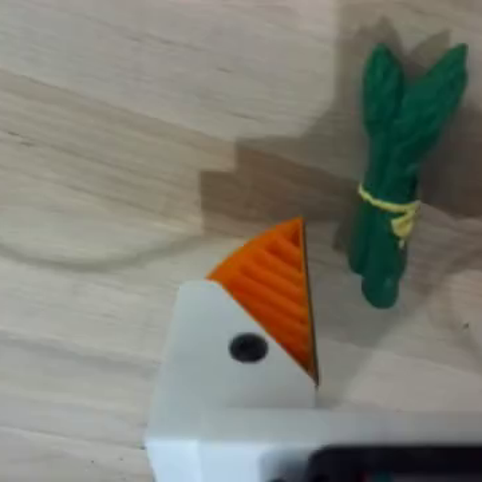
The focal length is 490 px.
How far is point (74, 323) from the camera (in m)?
0.23
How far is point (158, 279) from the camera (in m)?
0.22
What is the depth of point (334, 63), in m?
0.17
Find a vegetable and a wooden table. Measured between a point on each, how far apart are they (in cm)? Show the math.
Vegetable: at (396, 166), depth ~ 16.9 cm
Wooden table: at (20, 161), depth ~ 18.7 cm
Difference across the image ~ 14.0 cm
Depth difference = 18.7 - 16.9 = 1.8 cm
Total distance = sqrt(difference across the image**2 + depth difference**2) = sqrt(14.0**2 + 1.8**2) = 14.1 cm
